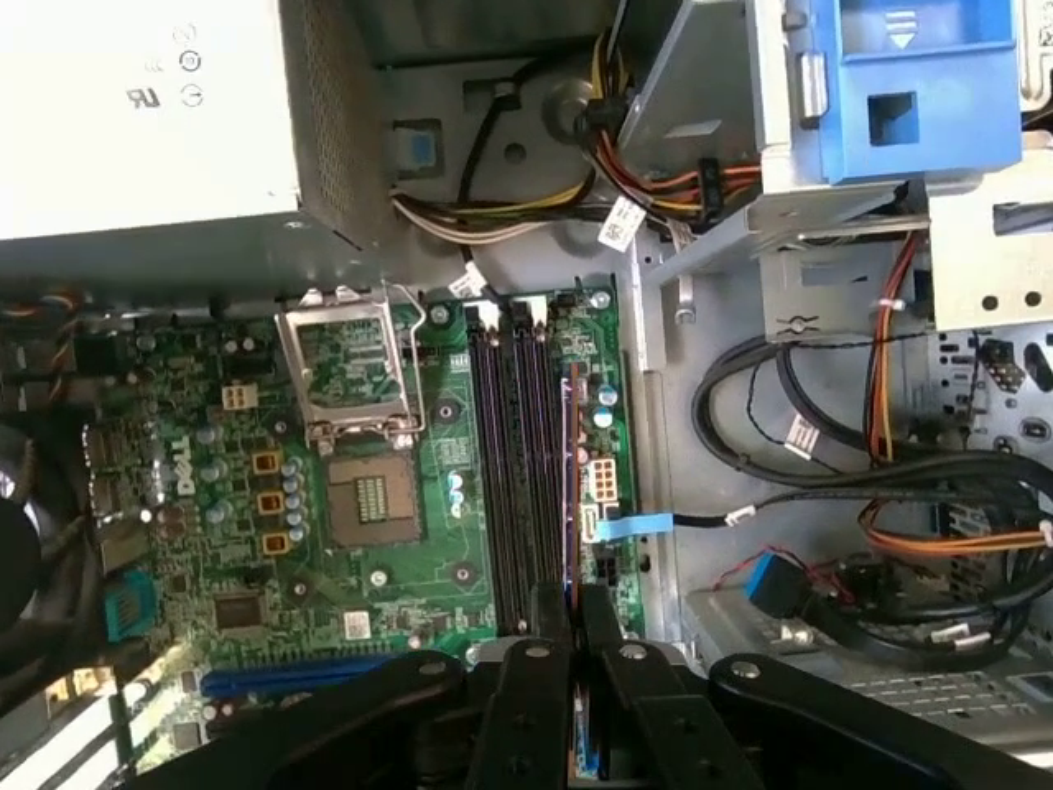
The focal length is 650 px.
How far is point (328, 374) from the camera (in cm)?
29.3
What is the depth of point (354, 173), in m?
0.209
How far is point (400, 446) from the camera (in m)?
0.295
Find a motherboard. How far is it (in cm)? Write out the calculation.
Location: (313, 486)
Edge pixels: (145, 545), (633, 482)
Apparent span = sqrt((633 - 145)^2 + (545 - 482)^2) = 492 px
Physical span: about 22.6 cm
Depth = focal length * physical span / apparent span = 650 * 22.6 / 492 = 29.9 cm
